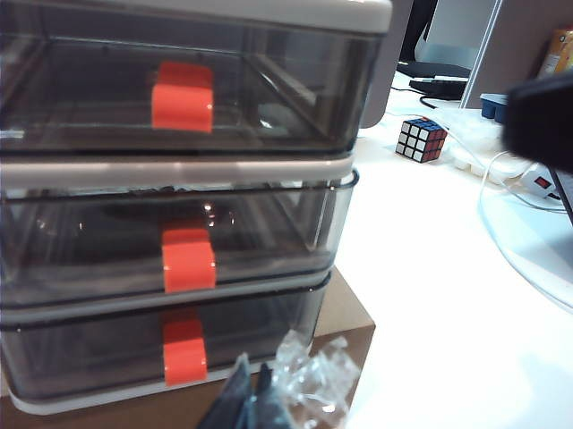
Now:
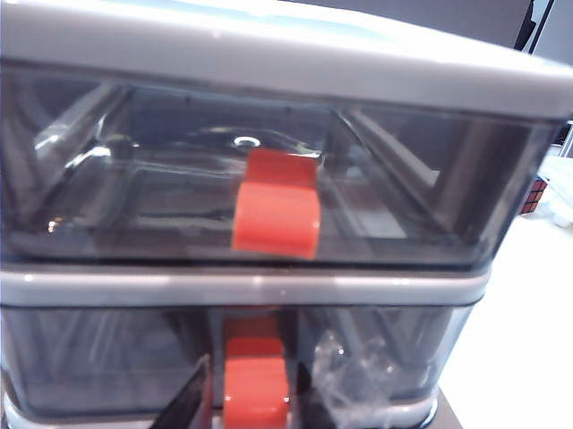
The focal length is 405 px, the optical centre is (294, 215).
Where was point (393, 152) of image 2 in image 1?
[268, 62]
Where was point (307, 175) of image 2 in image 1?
[206, 79]
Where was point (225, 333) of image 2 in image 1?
[157, 216]
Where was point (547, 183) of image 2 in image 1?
[447, 132]
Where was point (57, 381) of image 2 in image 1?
[22, 265]
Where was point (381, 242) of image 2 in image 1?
[270, 136]
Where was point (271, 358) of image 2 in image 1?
[196, 233]
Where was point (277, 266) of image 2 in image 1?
[192, 156]
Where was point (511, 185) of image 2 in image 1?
[357, 88]
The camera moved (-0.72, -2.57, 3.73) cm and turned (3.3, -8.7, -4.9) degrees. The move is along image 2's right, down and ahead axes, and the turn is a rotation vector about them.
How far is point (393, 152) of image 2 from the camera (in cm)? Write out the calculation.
Same point in image 1: (268, 62)
Lens distortion: small
Corrected for the turn = (268, 62) rotated by (-3.3, 8.7, 4.9) degrees = (341, 89)
Shift in y = 89 - 152 = -63 px
Pixels from centre = 89 - 215 = -126 px
Depth = (focal length * move down - pixels from centre * move ahead) / shift = (405 * (-2.57) - (-126) * 3.73) / (-63) = (-1040.85 - (-469.98)) / (-63) = -570.87 / (-63) = 9.1 cm
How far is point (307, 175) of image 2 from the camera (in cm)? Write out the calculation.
Same point in image 1: (206, 79)
Lens distortion: small
Corrected for the turn = (206, 79) rotated by (-3.3, 8.7, 4.9) degrees = (280, 103)
Shift in y = 103 - 175 = -72 px
Pixels from centre = 103 - 215 = -112 px
Depth = (focal length * move down - pixels from centre * move ahead) / shift = (405 * (-2.57) - (-112) * 3.73) / (-72) = (-1040.85 - (-417.76)) / (-72) = -623.09 / (-72) = 8.7 cm
